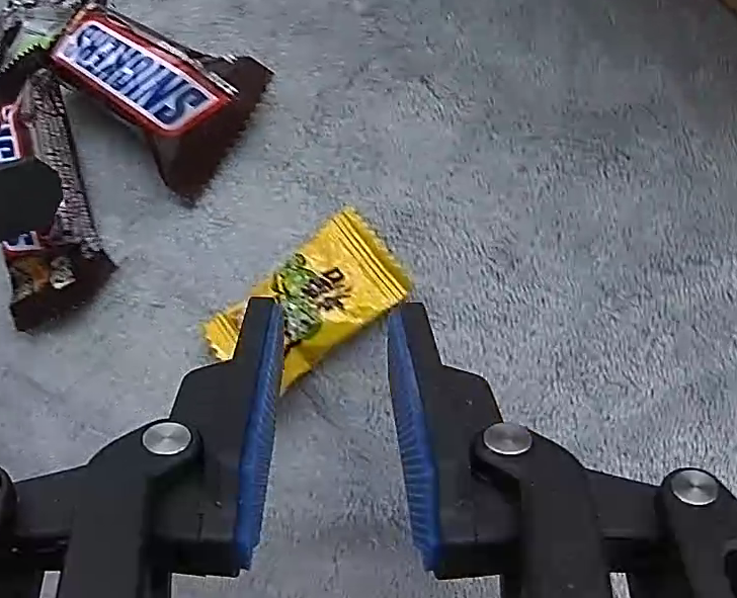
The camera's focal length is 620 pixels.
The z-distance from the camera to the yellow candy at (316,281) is 5.8 inches.
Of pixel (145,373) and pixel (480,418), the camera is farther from pixel (145,373).
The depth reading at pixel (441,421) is 3.6 inches.
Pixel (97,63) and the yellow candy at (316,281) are 3.5 inches apart.
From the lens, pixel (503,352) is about 5.5 inches away.
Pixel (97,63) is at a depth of 6.2 inches.
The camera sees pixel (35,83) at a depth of 6.3 inches.
